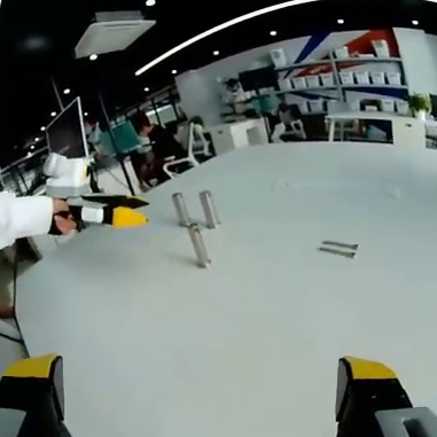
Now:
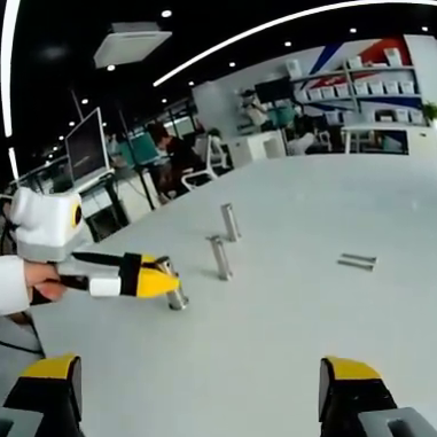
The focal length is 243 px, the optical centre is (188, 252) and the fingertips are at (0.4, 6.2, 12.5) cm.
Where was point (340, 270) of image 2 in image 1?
[321, 258]
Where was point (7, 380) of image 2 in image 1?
out of view
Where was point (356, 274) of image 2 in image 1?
[337, 262]
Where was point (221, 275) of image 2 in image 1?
[200, 263]
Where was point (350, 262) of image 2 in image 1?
[331, 249]
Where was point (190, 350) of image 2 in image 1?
[170, 339]
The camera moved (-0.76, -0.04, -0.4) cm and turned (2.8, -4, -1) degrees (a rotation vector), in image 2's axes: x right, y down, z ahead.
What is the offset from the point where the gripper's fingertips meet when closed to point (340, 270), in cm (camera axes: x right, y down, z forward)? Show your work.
Same point in image 1: (321, 258)
Lens distortion: too large to triangulate
Depth ≈ 26.5 cm
Right of the camera ≈ 19.3 cm
Down from the camera ≈ 2.3 cm
From the fingertips = (right, down, depth) - fingertips = (19.3, 2.3, 26.5) - (0.4, 6.2, 12.5) = (18.9, -3.9, 14.0) cm
Between the fingers? no
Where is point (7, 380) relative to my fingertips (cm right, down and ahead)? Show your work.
Same point in image 1: out of view, so can't triangulate
Depth ≈ 21.1 cm
Right of the camera ≈ -23.0 cm
Down from the camera ≈ 16.3 cm
From the fingertips = (right, down, depth) - fingertips = (-23.0, 16.3, 21.1) - (0.4, 6.2, 12.5) = (-23.4, 10.1, 8.6) cm
Between the fingers? no
